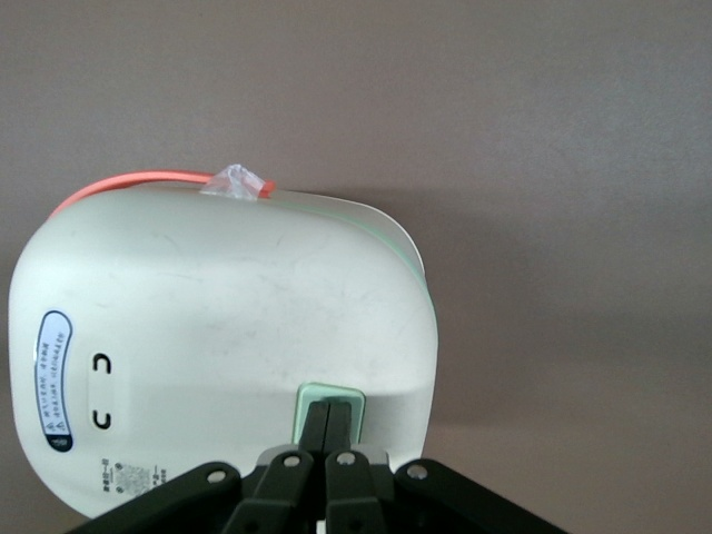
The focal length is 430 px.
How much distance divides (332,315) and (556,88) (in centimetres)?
24.4

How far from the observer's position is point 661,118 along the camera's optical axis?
28.9cm

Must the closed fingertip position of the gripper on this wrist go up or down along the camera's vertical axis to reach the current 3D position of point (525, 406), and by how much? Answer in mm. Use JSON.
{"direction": "down", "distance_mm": 58}

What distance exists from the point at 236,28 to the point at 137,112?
10.3cm

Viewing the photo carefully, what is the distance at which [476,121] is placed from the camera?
0.30 metres

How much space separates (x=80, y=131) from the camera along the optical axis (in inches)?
13.60

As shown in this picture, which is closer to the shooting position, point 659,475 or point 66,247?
point 66,247

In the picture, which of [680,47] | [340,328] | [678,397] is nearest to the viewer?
[340,328]

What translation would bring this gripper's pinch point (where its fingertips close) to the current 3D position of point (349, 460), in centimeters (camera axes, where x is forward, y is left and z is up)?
(-4.7, -0.7, 0.5)

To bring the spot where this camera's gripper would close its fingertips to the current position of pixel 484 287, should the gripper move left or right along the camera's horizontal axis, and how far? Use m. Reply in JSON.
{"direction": "right", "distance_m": 0.104}

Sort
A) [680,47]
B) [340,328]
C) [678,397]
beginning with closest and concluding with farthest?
1. [340,328]
2. [680,47]
3. [678,397]

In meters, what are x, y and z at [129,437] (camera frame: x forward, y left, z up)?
(0.179, 0.097, -0.072)

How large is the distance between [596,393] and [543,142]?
19.7 centimetres

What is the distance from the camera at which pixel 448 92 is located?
304mm

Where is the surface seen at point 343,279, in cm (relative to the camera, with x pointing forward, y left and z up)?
(15.9, 0.7, -0.4)

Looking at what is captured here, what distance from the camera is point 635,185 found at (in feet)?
0.98

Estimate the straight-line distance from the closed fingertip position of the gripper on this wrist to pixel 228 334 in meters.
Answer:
0.05

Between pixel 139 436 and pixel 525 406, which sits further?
pixel 525 406

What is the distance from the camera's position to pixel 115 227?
0.17 metres

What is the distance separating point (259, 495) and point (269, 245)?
9.1cm

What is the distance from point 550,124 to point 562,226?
7.3 centimetres

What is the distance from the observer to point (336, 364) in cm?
16.2

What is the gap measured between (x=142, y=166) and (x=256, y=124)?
0.10 m

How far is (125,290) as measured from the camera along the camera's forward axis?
164mm

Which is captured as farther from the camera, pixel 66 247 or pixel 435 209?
pixel 435 209

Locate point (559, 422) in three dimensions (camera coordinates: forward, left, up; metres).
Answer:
(0.342, -0.159, -0.124)

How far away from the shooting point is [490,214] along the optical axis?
31.7 cm
